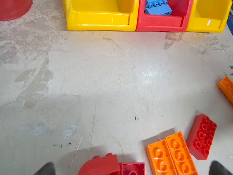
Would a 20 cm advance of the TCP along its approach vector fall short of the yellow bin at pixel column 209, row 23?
yes

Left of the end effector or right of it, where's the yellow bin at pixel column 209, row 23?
right

